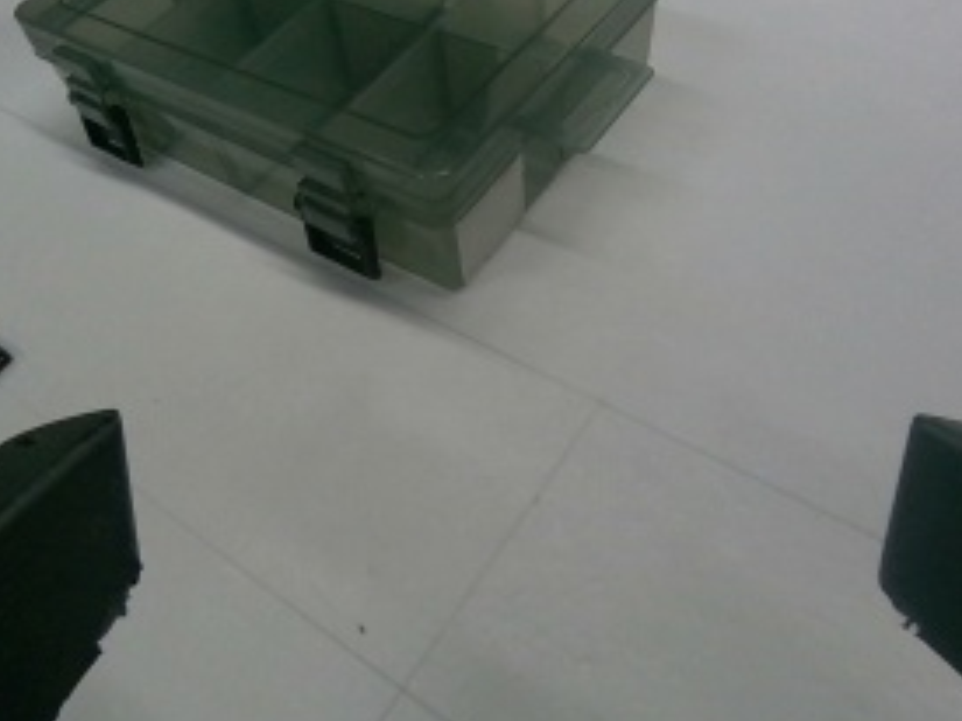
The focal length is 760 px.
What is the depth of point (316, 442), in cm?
22.0
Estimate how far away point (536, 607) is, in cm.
18.7
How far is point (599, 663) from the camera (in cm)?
17.8
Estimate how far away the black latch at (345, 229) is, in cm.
24.2
